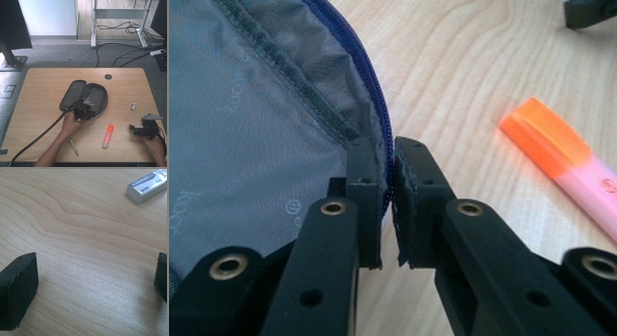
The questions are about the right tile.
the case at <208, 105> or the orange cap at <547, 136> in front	case
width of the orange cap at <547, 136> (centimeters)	2.4
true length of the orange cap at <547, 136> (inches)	1.5
